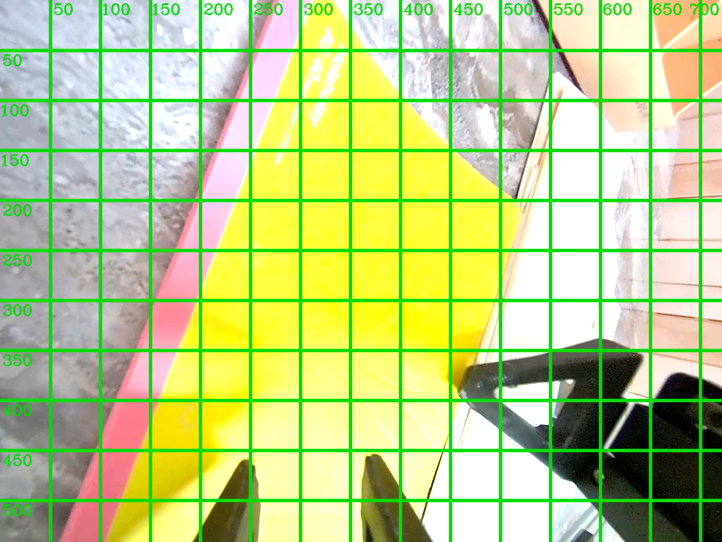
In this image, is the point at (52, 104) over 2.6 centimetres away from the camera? yes
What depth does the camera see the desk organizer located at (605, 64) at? 25.1 centimetres
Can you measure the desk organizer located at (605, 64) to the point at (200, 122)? 27.5 centimetres
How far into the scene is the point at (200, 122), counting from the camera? 8.8 centimetres
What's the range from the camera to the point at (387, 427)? 15.6 centimetres
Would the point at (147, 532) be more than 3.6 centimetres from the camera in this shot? yes
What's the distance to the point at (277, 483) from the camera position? 11.4 centimetres
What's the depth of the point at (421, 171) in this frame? 15.5 centimetres
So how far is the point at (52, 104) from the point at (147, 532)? 10.6 centimetres
